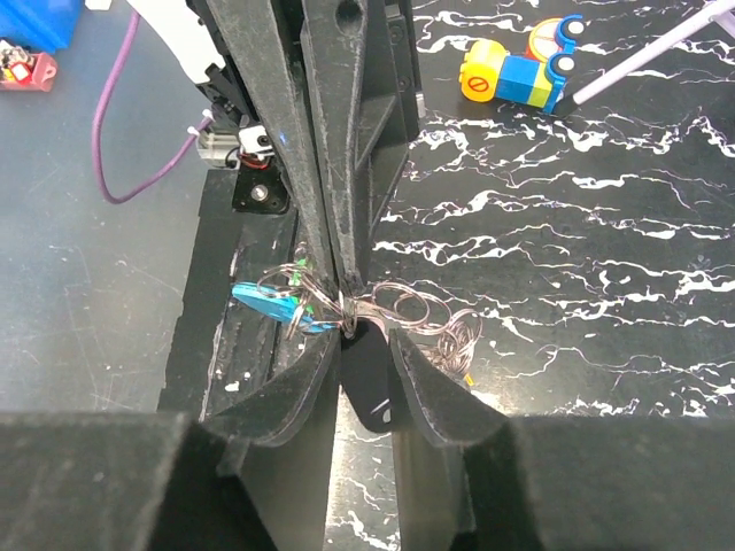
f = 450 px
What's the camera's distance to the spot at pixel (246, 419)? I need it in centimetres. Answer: 7.5 centimetres
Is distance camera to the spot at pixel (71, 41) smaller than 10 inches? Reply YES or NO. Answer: NO
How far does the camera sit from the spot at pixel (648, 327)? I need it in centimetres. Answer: 44.1 centimetres
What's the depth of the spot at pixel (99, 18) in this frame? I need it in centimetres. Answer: 66.9 centimetres
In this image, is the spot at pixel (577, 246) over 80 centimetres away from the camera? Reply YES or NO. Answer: NO
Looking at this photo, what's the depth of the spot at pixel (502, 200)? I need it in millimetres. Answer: 498 millimetres
